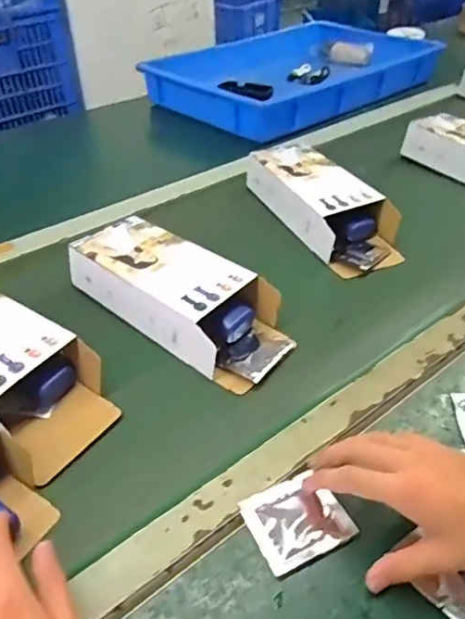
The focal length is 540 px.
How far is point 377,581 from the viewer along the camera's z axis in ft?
1.19

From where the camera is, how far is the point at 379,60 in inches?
47.28

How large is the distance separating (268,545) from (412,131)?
0.68 metres

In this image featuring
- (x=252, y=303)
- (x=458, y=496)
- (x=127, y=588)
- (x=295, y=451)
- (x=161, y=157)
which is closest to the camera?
(x=458, y=496)

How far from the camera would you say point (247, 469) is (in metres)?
0.44

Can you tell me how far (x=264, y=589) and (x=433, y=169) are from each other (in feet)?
2.24

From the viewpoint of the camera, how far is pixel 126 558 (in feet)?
1.28

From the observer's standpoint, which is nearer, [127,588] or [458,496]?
[458,496]

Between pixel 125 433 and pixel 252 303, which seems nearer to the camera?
pixel 252 303

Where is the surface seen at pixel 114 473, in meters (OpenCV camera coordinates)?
(-0.146, 0.202, 0.669)

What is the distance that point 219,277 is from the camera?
56.3cm

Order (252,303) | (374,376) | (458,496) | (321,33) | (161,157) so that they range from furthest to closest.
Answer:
(321,33), (161,157), (252,303), (374,376), (458,496)

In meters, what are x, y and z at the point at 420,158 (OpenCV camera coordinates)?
(0.291, -0.233, 0.844)

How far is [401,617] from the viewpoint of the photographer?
1.167 feet

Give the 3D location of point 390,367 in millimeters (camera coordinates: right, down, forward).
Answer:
(154, 56, 528)

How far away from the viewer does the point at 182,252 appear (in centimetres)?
59.8

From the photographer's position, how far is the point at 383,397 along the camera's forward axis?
501 millimetres

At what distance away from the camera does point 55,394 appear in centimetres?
48.6

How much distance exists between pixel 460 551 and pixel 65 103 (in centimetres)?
167.5

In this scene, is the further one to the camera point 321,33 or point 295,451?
point 321,33

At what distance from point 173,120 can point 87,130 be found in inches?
31.13

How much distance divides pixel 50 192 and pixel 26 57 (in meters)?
0.44

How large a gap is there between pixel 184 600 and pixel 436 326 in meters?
0.37
